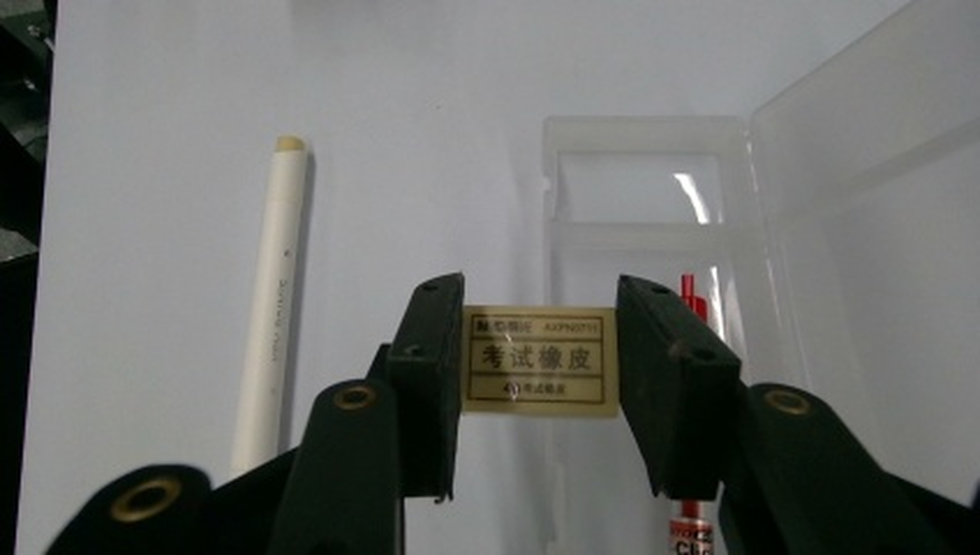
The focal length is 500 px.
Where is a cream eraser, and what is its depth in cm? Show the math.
Location: (539, 357)
Opposite edges: (539, 415), (541, 309)
Apparent size = sqrt((541 - 539)^2 + (415 - 309)^2) = 106 px
Real size: about 1.8 cm
Distance = focal length * real size / apparent size = 500 * 1.8 / 106 = 8.5 cm
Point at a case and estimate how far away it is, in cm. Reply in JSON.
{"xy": [646, 174], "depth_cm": 19.2}
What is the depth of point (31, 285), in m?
0.332
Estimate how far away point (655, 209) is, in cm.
18.7
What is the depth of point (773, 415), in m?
0.062
